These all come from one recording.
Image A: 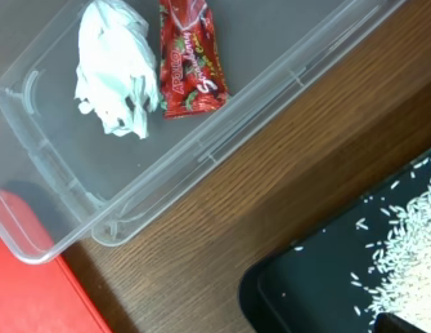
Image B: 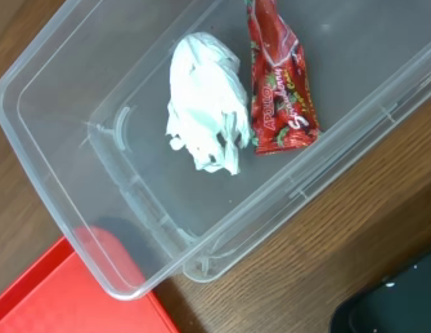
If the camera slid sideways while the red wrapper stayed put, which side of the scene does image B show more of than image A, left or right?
left
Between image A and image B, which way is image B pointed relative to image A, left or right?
left
